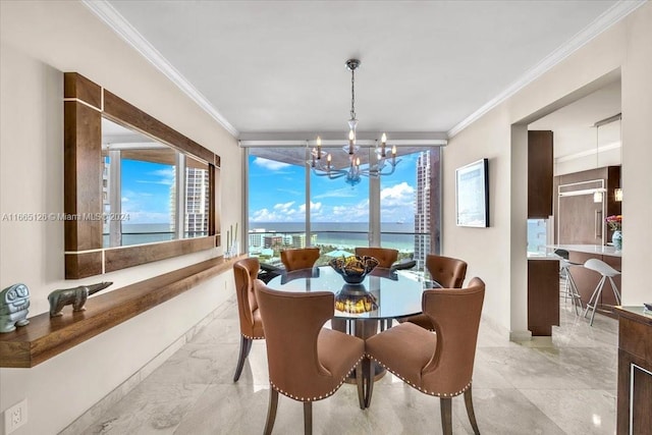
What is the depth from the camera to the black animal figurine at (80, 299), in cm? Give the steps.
Opposite edges: (49, 295), (113, 283)
Actual size parallel to the image plane ~ 33.8 cm
Apparent size = sqrt((113 - 49)**2 + (295 - 283)**2) = 65 px
Focal length ~ 280 px
Distance from the camera = focal length * actual size / apparent size = 280 * 33.8 / 65 = 145.6 cm
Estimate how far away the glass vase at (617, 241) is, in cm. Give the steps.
Opposite edges: (617, 229), (617, 250)
Actual size parallel to the image plane ~ 28.3 cm
Apparent size = 250 - 229 = 21 px
Distance from the camera = focal length * actual size / apparent size = 280 * 28.3 / 21 = 377.3 cm
